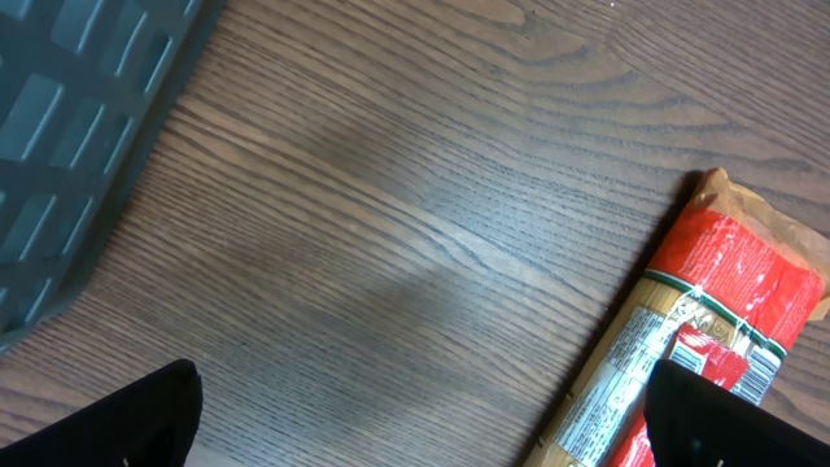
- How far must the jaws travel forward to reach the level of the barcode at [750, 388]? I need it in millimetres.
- About 80 mm.
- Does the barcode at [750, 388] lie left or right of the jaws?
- For the barcode at [750, 388], it's right.
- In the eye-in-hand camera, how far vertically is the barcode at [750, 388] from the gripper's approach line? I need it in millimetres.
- You need 86 mm down.
